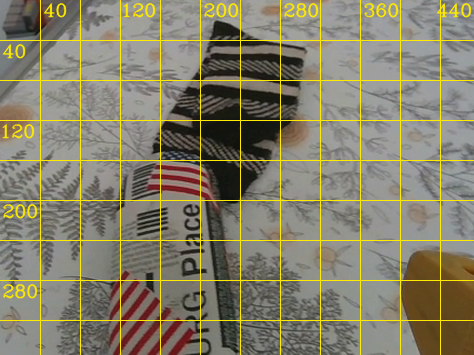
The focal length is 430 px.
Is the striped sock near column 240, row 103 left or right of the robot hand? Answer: right
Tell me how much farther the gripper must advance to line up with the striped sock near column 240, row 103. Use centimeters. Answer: approximately 23.1 cm
